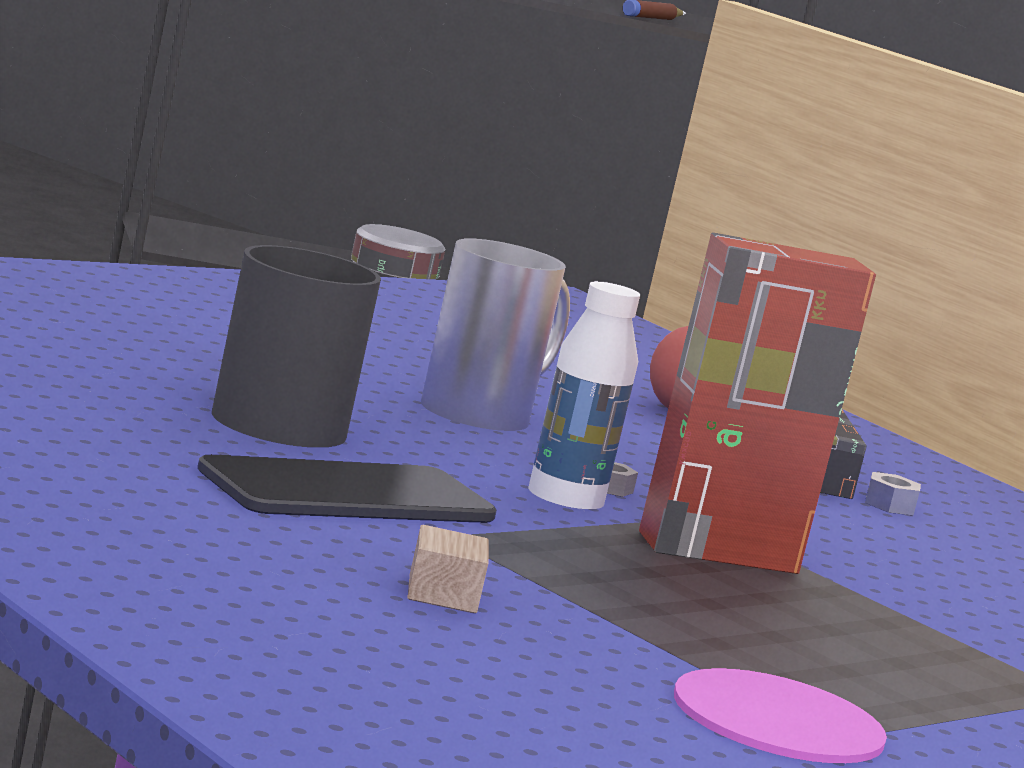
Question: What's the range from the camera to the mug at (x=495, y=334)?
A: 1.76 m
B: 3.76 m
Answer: A: 1.76 m

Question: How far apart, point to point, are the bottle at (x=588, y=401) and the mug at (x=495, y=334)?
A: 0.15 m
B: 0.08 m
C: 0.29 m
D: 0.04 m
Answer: A: 0.15 m

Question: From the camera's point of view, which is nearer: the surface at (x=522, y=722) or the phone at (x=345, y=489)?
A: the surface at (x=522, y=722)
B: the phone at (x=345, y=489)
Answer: A: the surface at (x=522, y=722)

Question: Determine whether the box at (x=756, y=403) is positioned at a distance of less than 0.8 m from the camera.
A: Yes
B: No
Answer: B: No

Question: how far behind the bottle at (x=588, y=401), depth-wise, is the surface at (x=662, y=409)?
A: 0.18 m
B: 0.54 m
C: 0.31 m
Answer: C: 0.31 m

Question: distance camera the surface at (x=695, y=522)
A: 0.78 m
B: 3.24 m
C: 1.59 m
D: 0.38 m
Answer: C: 1.59 m

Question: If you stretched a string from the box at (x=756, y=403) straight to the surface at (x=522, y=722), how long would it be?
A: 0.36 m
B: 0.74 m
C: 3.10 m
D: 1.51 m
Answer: A: 0.36 m

